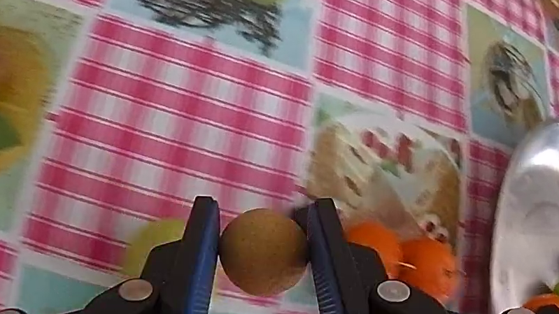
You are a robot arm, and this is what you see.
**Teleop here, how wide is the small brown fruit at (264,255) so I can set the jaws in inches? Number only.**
0.9

